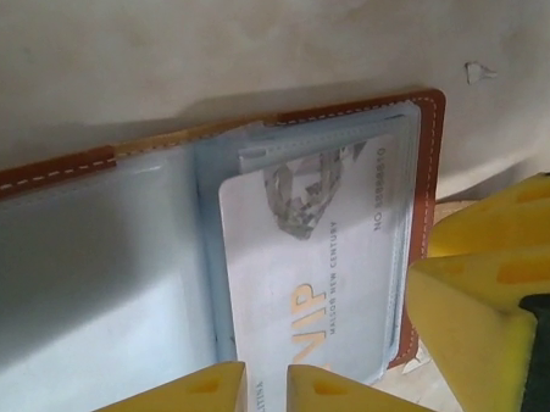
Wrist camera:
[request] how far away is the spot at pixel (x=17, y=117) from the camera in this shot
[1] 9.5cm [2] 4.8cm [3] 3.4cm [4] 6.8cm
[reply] [1] 9.5cm
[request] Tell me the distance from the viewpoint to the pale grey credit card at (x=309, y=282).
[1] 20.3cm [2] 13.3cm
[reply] [2] 13.3cm
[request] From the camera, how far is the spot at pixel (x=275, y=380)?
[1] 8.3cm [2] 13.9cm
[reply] [2] 13.9cm
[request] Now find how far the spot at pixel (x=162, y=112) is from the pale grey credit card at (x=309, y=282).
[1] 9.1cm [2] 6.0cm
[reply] [2] 6.0cm
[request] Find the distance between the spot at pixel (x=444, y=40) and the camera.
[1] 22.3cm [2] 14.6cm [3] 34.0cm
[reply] [2] 14.6cm
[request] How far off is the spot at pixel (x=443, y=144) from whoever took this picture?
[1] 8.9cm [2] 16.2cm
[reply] [2] 16.2cm
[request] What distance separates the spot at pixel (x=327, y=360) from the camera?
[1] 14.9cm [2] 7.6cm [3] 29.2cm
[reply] [1] 14.9cm
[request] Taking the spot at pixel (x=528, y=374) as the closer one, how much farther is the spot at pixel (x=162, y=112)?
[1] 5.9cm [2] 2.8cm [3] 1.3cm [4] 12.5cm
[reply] [2] 2.8cm
